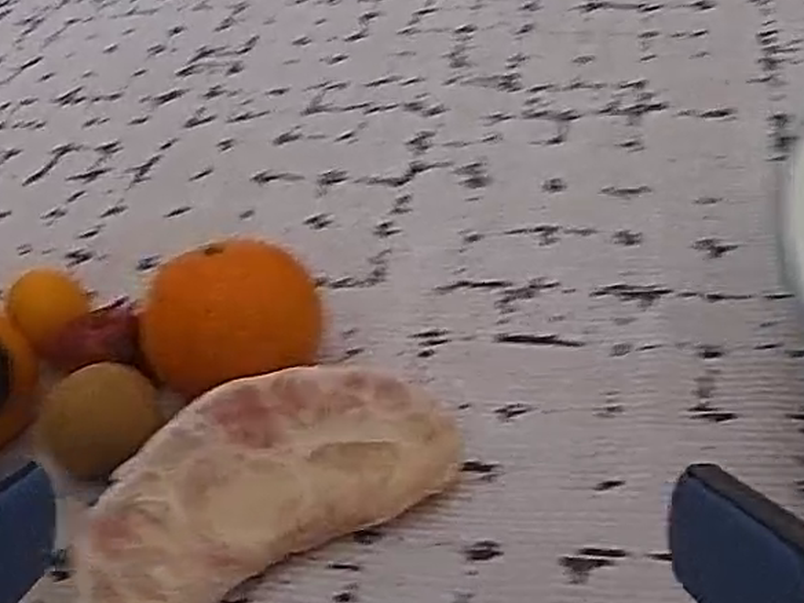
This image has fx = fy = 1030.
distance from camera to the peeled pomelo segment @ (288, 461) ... 20.7cm.
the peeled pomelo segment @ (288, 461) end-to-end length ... 8.2cm.
